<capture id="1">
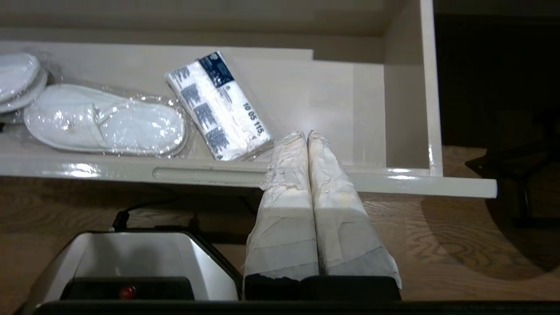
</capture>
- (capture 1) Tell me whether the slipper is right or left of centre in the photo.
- left
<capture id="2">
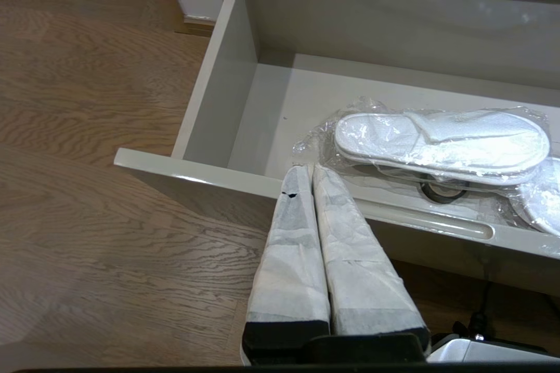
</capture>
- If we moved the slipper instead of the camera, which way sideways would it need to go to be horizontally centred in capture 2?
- left
